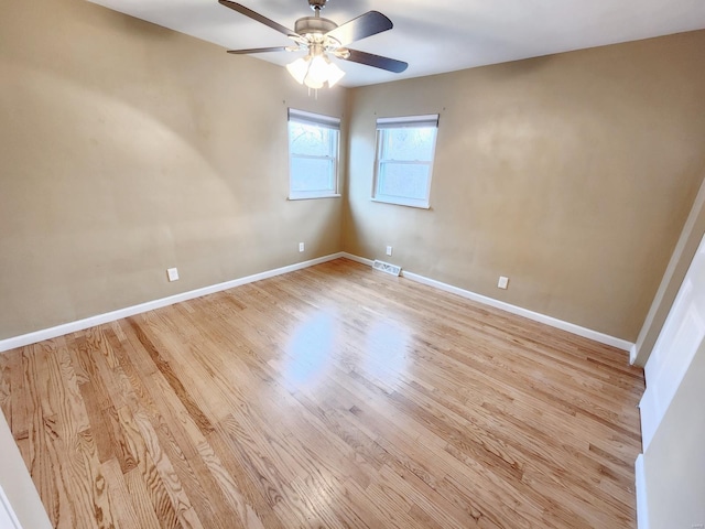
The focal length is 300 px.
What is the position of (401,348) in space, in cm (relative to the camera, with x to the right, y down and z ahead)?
(39, 68, 239)

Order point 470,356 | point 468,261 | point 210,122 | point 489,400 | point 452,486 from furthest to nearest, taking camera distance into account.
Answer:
point 468,261, point 210,122, point 470,356, point 489,400, point 452,486

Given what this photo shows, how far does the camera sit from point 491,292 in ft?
10.4

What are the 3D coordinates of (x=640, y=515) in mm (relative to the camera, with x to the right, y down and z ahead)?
(1226, 1067, 1266)

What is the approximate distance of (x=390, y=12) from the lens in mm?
1888

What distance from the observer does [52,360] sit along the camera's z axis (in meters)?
2.05

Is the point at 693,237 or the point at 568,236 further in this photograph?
the point at 568,236

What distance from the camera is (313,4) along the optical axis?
169cm

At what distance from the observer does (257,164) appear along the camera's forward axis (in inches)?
125

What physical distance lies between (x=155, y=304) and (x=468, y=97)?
3605mm

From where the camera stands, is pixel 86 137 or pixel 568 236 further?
pixel 568 236

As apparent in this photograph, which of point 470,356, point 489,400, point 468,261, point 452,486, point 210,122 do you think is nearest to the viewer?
point 452,486

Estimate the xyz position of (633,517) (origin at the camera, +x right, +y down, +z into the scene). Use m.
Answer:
(1.22, 1.09, 1.29)

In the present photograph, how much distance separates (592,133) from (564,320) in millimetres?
1598

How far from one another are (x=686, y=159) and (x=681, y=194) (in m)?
0.24

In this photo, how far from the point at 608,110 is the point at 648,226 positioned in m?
0.92

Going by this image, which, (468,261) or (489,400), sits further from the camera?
(468,261)

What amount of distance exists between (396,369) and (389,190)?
2.42 m

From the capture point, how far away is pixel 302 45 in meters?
1.74

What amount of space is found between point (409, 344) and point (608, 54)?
2619 millimetres

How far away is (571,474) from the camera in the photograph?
146cm

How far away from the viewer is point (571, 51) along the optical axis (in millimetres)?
2307

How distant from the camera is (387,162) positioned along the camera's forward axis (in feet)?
12.3
